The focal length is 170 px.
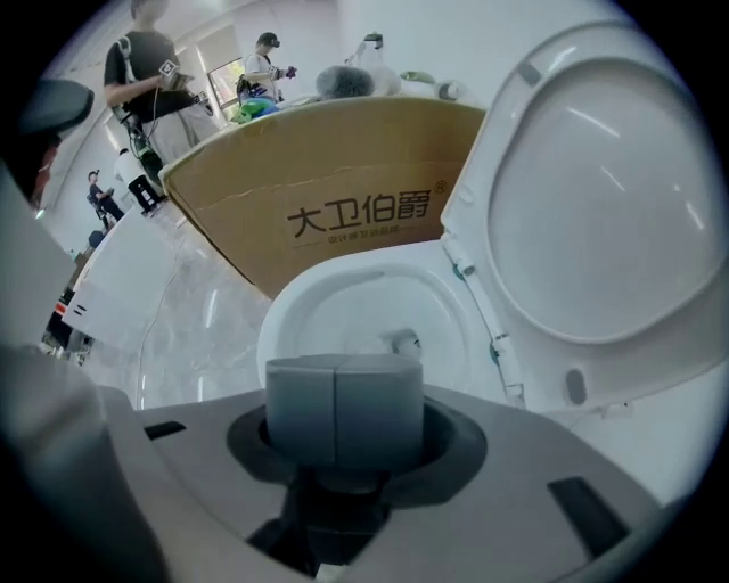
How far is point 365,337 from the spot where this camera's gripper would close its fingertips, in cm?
32.7

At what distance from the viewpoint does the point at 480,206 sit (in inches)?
8.34

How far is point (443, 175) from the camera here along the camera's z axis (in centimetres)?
31.6

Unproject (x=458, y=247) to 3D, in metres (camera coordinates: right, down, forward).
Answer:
(0.180, -0.087, 0.286)

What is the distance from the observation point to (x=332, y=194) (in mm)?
327

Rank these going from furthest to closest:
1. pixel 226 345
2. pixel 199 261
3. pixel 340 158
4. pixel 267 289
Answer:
pixel 199 261 > pixel 226 345 > pixel 267 289 > pixel 340 158

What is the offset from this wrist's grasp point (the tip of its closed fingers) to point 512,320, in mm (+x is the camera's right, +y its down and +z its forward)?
(217, -18, 87)

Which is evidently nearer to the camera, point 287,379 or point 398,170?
point 287,379

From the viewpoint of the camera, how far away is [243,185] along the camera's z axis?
0.858 feet

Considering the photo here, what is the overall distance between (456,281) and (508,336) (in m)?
0.135

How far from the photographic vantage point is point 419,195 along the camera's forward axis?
0.356 metres

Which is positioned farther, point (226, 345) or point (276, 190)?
point (226, 345)

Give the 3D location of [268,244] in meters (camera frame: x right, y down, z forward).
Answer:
(-0.235, -0.130, 0.402)

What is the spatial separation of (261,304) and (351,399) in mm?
853

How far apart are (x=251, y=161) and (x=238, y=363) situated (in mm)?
766

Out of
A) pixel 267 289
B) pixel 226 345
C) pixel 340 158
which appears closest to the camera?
pixel 340 158

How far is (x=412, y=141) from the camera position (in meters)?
0.250

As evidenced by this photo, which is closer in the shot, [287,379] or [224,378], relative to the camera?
[287,379]

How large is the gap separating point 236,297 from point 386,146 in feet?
3.057

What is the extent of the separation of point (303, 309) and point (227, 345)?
25.92 inches

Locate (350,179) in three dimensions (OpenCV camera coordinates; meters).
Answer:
(-0.020, -0.230, 0.306)

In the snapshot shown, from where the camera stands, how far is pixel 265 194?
0.961ft

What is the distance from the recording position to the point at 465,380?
241 mm

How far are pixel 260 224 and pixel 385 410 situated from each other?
431 mm

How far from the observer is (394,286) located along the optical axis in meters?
0.395

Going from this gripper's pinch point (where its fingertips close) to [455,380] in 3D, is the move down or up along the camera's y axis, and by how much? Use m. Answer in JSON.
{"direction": "down", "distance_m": 0.100}

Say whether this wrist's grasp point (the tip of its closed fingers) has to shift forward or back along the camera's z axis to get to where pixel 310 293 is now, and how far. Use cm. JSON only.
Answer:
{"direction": "forward", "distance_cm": 22.3}
